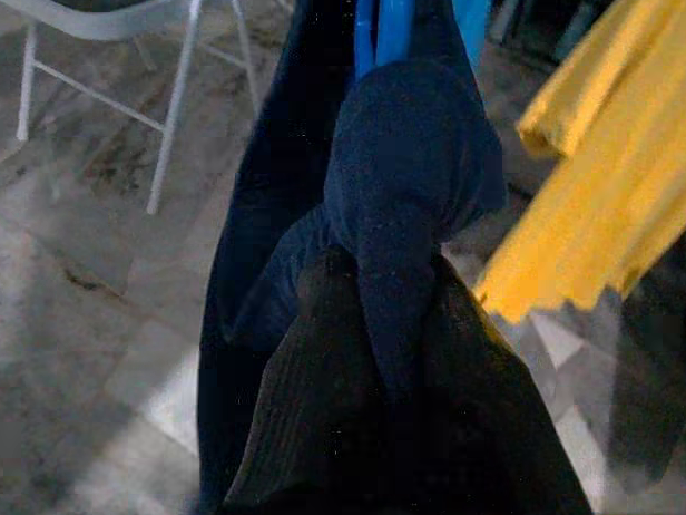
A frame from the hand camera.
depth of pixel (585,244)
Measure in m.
The camera is 0.674 m from pixel (585,244).

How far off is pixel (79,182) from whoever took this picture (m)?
1.044 m from the camera.

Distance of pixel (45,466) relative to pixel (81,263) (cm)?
Around 39.4 cm.

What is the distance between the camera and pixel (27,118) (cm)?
108.0 cm or so.

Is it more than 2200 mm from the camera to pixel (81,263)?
no

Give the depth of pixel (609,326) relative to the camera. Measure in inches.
Maybe 38.5 in.

